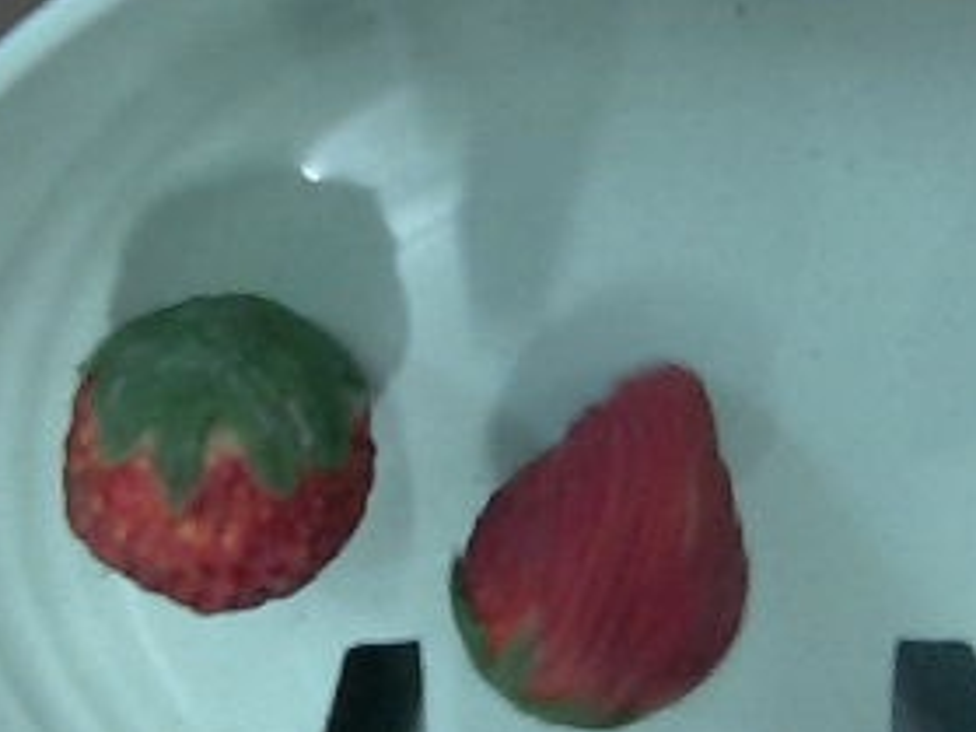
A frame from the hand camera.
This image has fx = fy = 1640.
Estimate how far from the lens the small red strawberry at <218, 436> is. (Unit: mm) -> roughly 153 mm
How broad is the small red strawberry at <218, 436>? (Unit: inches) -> roughly 1.2 in
